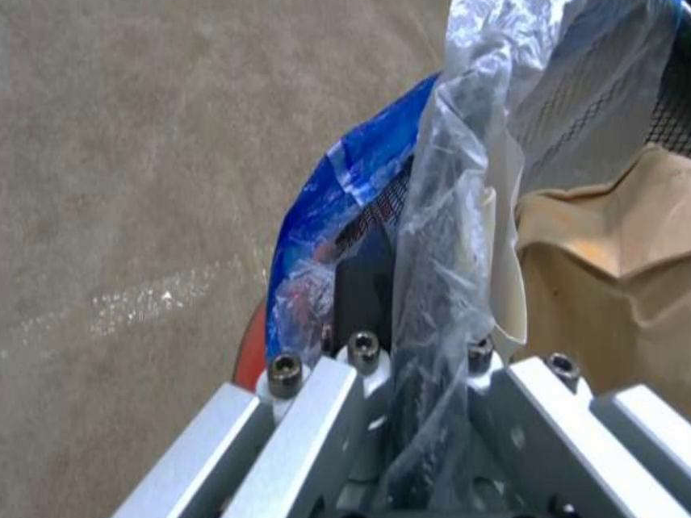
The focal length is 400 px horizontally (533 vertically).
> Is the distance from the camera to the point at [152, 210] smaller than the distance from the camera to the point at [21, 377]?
no
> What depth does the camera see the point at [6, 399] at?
about 440 mm
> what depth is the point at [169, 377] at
about 501 mm
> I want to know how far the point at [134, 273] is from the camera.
about 543 mm
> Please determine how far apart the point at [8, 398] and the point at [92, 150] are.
about 288 mm
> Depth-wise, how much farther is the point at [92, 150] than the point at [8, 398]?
about 164 mm
